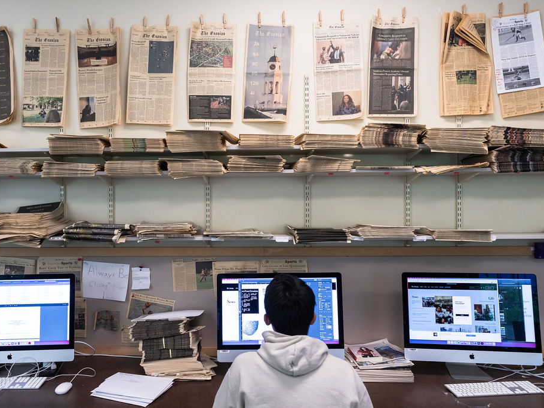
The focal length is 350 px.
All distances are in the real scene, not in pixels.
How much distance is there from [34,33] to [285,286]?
80.6 inches

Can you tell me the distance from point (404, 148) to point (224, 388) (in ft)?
4.33

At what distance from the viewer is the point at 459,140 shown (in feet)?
5.56

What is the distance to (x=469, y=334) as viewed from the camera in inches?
64.6

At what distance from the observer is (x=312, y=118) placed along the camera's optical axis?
6.38 feet

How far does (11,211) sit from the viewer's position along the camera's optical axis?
201cm

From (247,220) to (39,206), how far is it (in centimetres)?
115

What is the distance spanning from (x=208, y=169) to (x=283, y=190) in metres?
0.45

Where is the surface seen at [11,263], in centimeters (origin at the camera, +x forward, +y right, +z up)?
(200, -146, -33)

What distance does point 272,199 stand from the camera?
77.6 inches

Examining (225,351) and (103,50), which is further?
(103,50)

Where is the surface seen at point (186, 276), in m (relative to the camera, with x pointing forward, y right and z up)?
(1.96, -0.47, -0.40)

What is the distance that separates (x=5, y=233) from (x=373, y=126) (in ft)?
6.23

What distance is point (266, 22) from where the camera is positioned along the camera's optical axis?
1.96 metres

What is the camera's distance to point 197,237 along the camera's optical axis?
1759 mm

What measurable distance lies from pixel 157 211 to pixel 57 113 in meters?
0.78

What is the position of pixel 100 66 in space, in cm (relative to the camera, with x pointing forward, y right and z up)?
(198, -96, 77)

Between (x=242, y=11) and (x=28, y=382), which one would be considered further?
(x=242, y=11)

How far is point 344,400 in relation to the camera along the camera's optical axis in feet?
3.33

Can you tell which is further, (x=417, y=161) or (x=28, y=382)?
(x=417, y=161)

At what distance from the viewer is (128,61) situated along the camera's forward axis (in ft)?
6.50
